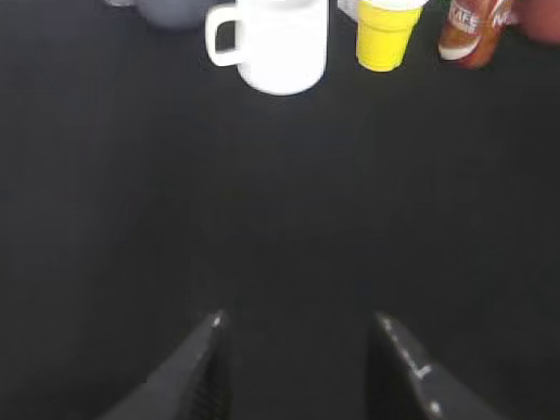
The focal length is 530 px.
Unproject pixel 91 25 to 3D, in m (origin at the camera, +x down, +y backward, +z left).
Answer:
(-0.196, -0.574, 0.200)

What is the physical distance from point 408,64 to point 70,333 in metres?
0.404

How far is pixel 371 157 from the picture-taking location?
467 mm

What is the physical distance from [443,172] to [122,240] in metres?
0.271

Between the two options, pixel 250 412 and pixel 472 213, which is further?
pixel 472 213

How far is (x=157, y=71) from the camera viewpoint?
0.532 m

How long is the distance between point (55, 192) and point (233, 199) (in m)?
0.143

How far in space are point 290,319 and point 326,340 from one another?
0.093 ft

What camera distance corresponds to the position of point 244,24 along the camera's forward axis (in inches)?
18.80

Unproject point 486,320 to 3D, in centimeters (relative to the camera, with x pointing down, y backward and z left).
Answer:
(7.7, -37.3, -14.4)

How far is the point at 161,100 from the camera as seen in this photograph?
1.663ft

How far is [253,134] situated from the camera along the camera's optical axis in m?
0.482

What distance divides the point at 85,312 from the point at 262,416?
0.142m

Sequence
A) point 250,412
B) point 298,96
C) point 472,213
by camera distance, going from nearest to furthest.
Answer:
1. point 250,412
2. point 472,213
3. point 298,96

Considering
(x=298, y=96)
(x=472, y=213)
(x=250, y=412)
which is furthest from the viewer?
(x=298, y=96)

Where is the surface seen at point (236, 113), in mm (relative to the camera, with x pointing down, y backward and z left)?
(-90, -498, 41)

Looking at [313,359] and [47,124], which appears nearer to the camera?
[313,359]

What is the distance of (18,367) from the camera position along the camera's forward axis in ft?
1.138

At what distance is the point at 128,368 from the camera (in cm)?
34.8

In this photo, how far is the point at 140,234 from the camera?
1.352ft

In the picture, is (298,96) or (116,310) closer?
(116,310)

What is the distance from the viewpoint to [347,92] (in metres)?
0.520

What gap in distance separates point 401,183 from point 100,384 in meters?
0.275
